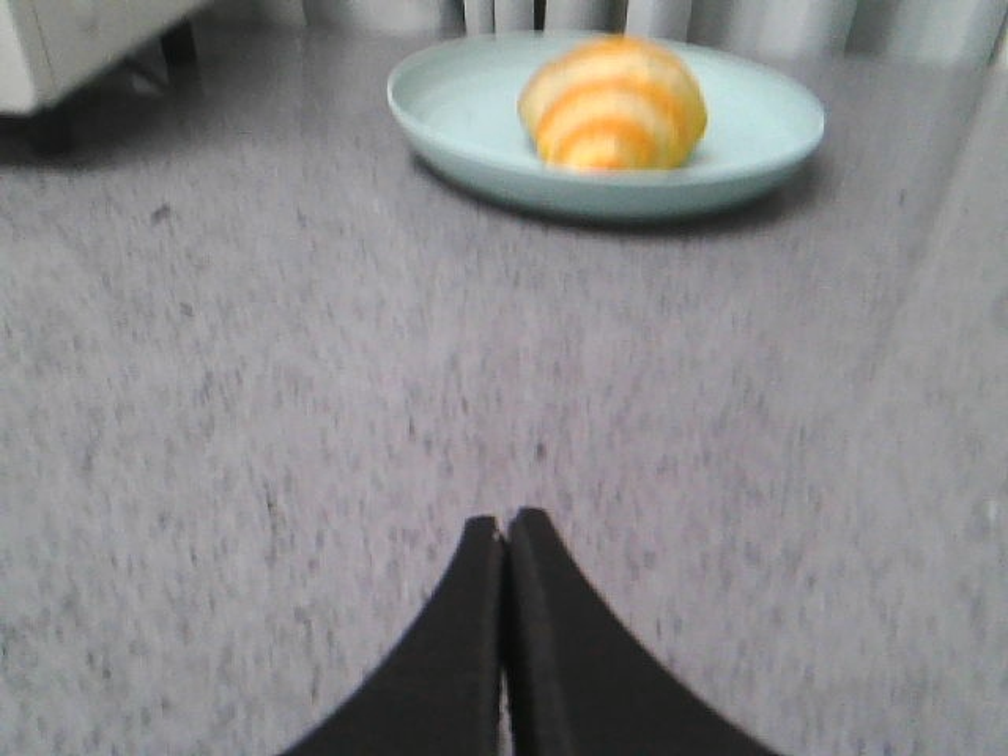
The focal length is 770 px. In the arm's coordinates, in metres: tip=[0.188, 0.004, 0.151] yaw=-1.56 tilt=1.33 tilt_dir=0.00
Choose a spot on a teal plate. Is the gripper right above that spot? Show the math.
Teal plate: at (452, 93)
Where the gripper would land: (510, 744)
Gap right in the image ≈ -0.024 m
Gap up in the image ≈ 0.346 m
Image right, in the arm's axes = (cos(yaw), sin(yaw)) = (cos(-1.56), sin(-1.56)) = (0.011, -1.000)
Image up, in the arm's axes = (-sin(yaw), cos(yaw)) = (1.000, 0.011)
Move = gap right × image right + gap up × image up = -0.024 × (0.011, -1.000) + 0.346 × (1.000, 0.011) = (0.346, 0.028) m
New position = tip + move = (0.188, 0.004) + (0.346, 0.028) = (0.534, 0.032) m
Length of the move = √(0.346² + 0.028²) = 0.347 m
Lined up (within 0.02 m)? 0.347 ≥ 0.02, so no
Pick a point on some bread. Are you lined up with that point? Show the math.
Bread: at (615, 106)
Where the gripper would land: (510, 744)
Gap right in the image ≈ 0.048 m
Gap up in the image ≈ 0.246 m
Image right, in the arm's axes = (cos(yaw), sin(yaw)) = (cos(-1.56), sin(-1.56)) = (0.011, -1.000)
Image up, in the arm's axes = (-sin(yaw), cos(yaw)) = (1.000, 0.011)
Move = gap right × image right + gap up × image up = 0.048 × (0.011, -1.000) + 0.246 × (1.000, 0.011) = (0.247, -0.045) m
New position = tip + move = (0.188, 0.004) + (0.247, -0.045) = (0.435, -0.041) m
Length of the move = √(0.247² + (-0.045)²) = 0.251 m
Lined up (within 0.02 m)? 0.251 ≥ 0.02, so no
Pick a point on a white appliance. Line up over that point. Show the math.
White appliance: at (57, 43)
Where the gripper would land: (510, 744)
Gap right in the image ≈ -0.179 m
Gap up in the image ≈ 0.257 m
Image right, in the arm's axes = (cos(yaw), sin(yaw)) = (cos(-1.56), sin(-1.56)) = (0.011, -1.000)
Image up, in the arm's axes = (-sin(yaw), cos(yaw)) = (1.000, 0.011)
Move = gap right × image right + gap up × image up = -0.179 × (0.011, -1.000) + 0.257 × (1.000, 0.011) = (0.255, 0.182) m
New position = tip + move = (0.188, 0.004) + (0.255, 0.182) = (0.443, 0.186) m
Length of the move = √(0.255² + 0.182²) = 0.313 m
Lined up to begin with (within 0.02 m)? 0.313 ≥ 0.02, so no
